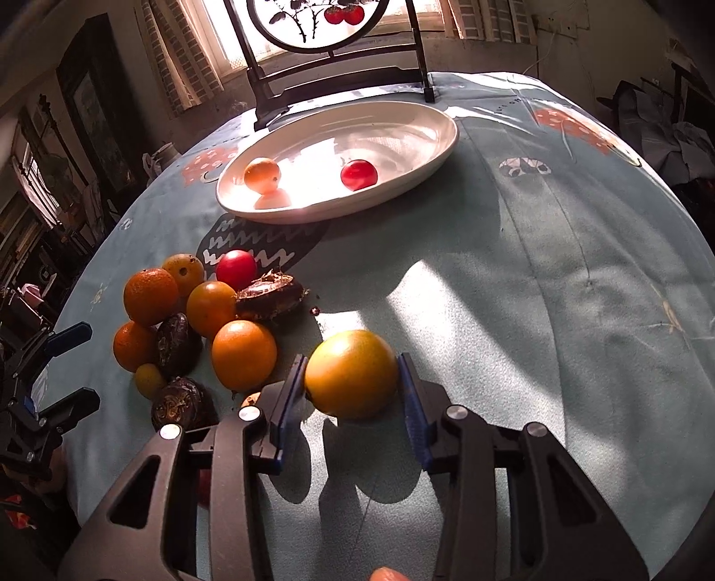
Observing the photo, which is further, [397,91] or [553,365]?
[397,91]

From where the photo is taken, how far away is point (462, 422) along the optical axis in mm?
71

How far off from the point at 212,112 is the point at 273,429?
1490mm

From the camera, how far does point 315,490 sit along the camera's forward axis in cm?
9.7

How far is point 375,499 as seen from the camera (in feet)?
0.295

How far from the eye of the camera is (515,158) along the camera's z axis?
7.90 inches

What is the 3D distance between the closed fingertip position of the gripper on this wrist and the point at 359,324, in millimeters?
29

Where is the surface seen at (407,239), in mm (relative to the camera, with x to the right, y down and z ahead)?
(35, -36, 181)

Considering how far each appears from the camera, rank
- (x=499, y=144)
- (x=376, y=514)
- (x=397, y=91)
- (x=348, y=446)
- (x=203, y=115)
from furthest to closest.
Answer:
(x=203, y=115) → (x=397, y=91) → (x=499, y=144) → (x=348, y=446) → (x=376, y=514)

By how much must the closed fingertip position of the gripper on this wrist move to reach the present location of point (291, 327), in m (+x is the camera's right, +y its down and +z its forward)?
(-0.039, -0.015, 0.033)

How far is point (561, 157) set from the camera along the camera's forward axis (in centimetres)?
19.1

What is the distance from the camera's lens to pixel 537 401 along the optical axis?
96 millimetres

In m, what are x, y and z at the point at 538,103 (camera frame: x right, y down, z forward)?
(0.292, -0.302, 0.286)

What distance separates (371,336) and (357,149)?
9.45 inches

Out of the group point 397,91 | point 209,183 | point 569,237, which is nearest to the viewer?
point 569,237

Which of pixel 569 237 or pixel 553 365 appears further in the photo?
pixel 569 237

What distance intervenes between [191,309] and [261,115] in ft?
1.645

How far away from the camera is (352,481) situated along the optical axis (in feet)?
0.320

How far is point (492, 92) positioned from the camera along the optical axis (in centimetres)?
34.8

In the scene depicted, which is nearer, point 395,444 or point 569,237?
point 395,444

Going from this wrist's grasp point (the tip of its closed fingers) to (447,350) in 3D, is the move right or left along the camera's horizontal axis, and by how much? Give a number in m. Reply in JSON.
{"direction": "right", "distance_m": 0.043}

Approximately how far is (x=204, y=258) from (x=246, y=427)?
8.31 inches

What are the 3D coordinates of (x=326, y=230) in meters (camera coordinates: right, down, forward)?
(-0.022, -0.048, 0.208)

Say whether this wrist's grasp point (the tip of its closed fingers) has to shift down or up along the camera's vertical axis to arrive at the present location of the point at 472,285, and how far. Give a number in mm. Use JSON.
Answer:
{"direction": "up", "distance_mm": 41}

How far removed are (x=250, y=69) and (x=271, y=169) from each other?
40.0cm

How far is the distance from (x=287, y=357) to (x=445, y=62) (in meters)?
1.217

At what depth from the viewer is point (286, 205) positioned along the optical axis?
0.234 meters
